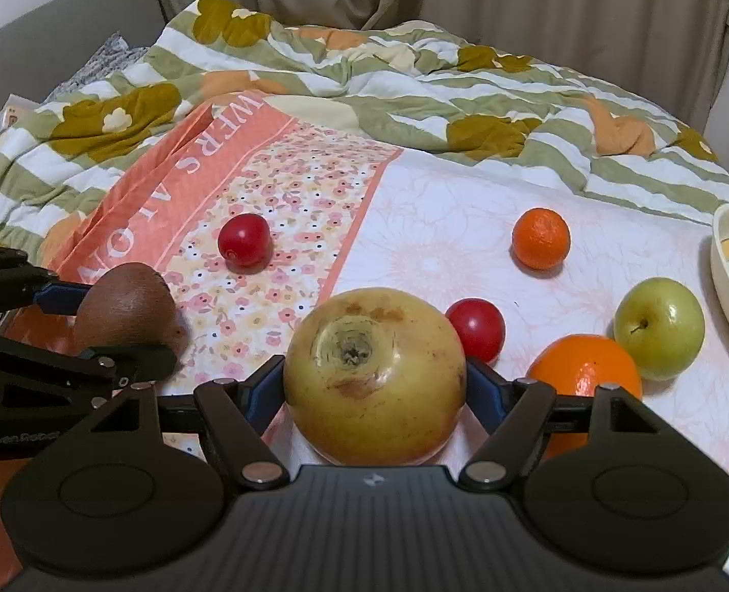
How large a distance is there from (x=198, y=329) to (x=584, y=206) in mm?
281

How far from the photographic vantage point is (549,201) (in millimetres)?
254

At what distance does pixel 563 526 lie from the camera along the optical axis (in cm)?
4.2

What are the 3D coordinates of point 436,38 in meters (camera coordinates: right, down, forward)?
(0.208, -0.749, 0.915)

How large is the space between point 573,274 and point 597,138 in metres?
0.61

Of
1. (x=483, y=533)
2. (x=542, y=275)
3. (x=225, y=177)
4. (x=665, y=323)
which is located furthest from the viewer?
(x=225, y=177)

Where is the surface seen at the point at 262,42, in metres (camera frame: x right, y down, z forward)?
(-0.254, -0.612, 0.757)

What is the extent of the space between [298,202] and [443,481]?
0.737 feet

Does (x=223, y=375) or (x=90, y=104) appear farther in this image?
(x=90, y=104)

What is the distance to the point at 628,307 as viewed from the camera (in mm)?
162

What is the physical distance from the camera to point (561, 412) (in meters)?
0.09

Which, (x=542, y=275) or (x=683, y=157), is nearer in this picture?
(x=542, y=275)

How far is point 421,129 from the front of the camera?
2.046ft

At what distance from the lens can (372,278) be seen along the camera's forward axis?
0.699 ft

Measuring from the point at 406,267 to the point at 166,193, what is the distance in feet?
0.64

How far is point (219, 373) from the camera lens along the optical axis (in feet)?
0.59

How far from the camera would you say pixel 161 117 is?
70.1 centimetres

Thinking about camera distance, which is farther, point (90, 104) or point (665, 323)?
point (90, 104)

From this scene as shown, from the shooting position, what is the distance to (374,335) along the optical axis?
0.11 metres

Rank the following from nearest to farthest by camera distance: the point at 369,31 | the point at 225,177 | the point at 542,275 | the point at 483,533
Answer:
the point at 483,533 → the point at 542,275 → the point at 225,177 → the point at 369,31

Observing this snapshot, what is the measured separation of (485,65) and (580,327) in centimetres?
96.6

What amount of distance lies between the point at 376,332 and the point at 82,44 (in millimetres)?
1405

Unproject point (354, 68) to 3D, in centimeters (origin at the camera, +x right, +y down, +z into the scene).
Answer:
(-2.6, -51.5, 75.8)
